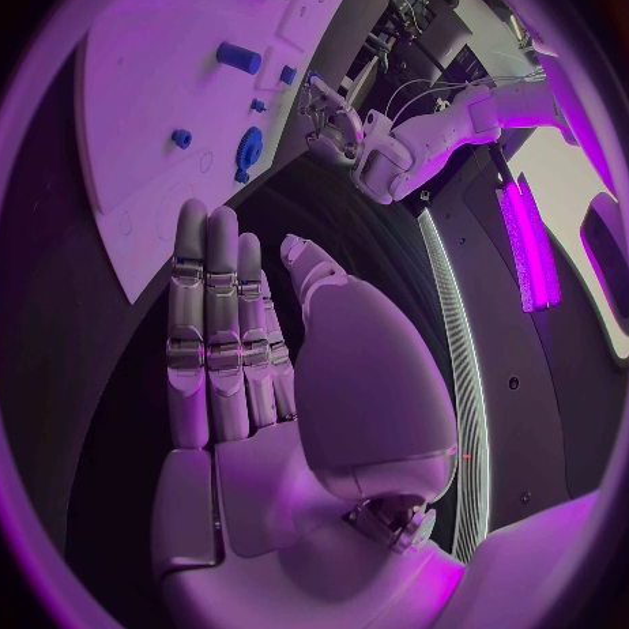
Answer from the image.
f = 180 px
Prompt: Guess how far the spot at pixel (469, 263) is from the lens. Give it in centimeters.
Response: I'd estimate 177cm.

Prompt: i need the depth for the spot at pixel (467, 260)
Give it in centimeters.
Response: 180cm.

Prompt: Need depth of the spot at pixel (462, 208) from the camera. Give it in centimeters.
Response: 212cm or so.

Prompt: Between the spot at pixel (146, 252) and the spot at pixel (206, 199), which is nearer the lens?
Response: The closer one is the spot at pixel (146, 252).

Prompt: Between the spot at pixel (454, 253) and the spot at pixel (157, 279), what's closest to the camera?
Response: Going with the spot at pixel (157, 279).

